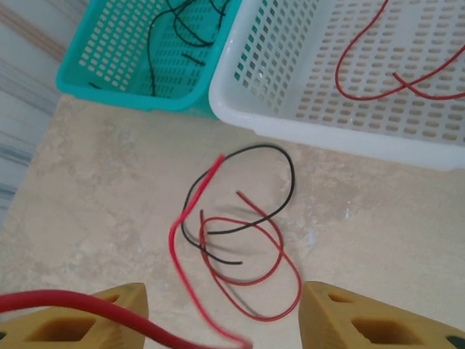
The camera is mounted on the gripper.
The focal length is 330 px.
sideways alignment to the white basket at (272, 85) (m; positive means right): 0.05
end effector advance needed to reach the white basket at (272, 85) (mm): 294
